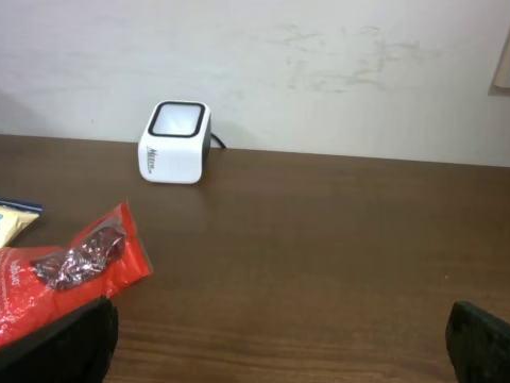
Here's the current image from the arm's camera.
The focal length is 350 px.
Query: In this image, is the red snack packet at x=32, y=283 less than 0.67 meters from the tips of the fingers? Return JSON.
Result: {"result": true}
